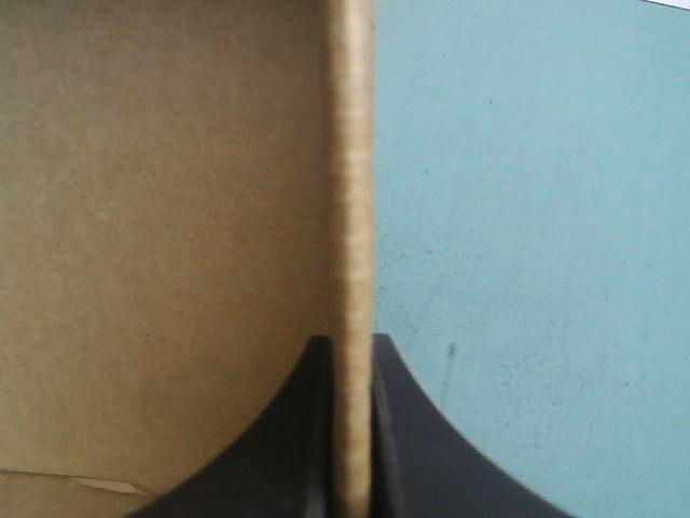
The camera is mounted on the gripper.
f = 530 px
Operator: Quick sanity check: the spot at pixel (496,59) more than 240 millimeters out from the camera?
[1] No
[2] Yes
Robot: [2]
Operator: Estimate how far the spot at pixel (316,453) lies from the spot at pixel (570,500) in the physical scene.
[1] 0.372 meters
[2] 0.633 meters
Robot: [1]
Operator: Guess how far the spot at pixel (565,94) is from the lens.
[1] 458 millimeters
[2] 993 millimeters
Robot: [1]
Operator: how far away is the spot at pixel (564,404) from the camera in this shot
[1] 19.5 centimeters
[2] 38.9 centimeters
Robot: [2]
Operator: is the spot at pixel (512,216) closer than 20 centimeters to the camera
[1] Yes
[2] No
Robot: [2]
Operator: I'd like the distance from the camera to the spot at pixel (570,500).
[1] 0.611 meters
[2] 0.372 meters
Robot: [2]
